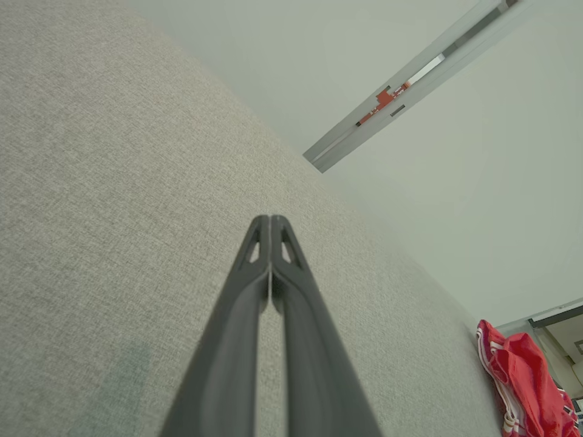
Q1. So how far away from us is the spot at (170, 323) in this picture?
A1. approximately 17.0 centimetres

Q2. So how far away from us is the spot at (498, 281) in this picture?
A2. approximately 100.6 centimetres

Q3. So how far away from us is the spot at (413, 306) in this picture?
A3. approximately 42.7 centimetres

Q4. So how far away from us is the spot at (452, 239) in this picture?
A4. approximately 91.3 centimetres

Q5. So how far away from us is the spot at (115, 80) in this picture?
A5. approximately 23.5 centimetres

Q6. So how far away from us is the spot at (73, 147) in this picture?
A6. approximately 17.7 centimetres

